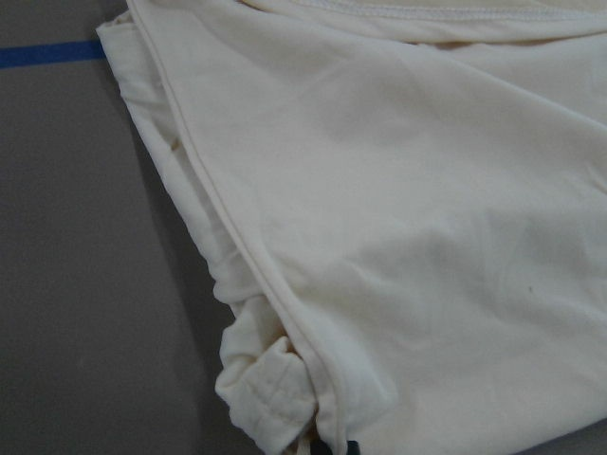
**Question:** What's the distance to the spot at (375,200) from the camera position? Report lengths in cm.
**Answer:** 19.2 cm

**Question:** What's the camera depth reading for the spot at (133,36)? Report lengths in cm.
**Answer:** 19.7 cm

**Question:** Which of the two, the spot at (320,202) or the spot at (566,157), is further from the camera?
**Answer:** the spot at (566,157)

**Question:** Tell me if the spot at (56,219) is beyond 30 cm from the camera.
**Answer:** no

**Question:** does the spot at (443,139) sit further than 30 cm away from the lens
**Answer:** no

**Question:** What's the z-distance of the spot at (207,107) from the camera? Report lengths in cm.
**Answer:** 19.2 cm

**Question:** Checking: how far is the spot at (320,202) from the spot at (133,36)? Report lengths in cm.
**Answer:** 11.2 cm

**Question:** what's the real distance the spot at (566,157) to the spot at (56,219)
Report lengths in cm.
**Answer:** 23.4 cm

